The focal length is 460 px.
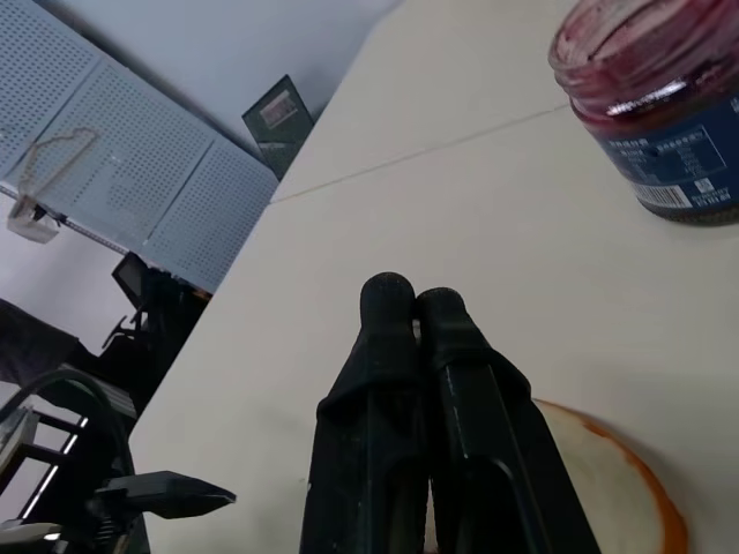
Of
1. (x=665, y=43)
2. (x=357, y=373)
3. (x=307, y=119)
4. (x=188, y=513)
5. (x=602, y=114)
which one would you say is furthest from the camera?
(x=307, y=119)

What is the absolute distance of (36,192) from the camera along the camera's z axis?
1.251 m

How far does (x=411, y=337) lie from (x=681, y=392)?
0.112m

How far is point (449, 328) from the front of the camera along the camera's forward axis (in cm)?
8.0

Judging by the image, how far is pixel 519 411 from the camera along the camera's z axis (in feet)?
0.217

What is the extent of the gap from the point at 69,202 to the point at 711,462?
59.87 inches

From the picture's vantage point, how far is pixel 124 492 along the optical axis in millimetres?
210

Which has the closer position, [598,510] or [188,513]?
[598,510]

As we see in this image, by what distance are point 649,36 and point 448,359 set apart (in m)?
0.110

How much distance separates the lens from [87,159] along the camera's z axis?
1.298 metres

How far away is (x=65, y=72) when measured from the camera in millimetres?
1247

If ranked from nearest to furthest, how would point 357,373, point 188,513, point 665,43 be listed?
point 357,373
point 665,43
point 188,513

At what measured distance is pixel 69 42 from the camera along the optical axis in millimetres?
1246

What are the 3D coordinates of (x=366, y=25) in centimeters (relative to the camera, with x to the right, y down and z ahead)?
(0.5, -45.7, 81.3)

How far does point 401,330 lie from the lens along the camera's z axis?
78mm

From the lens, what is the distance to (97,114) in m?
1.294

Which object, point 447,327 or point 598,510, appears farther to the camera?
point 598,510

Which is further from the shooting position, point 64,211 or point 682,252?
point 64,211

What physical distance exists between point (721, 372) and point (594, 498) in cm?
5.4

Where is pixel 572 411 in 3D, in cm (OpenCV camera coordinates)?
(7.4, 4.7, 16.3)

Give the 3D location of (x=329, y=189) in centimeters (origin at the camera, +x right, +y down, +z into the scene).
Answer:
(-3.8, -10.0, 50.8)

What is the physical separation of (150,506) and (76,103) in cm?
141.0

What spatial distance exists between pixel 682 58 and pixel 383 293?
0.106 m
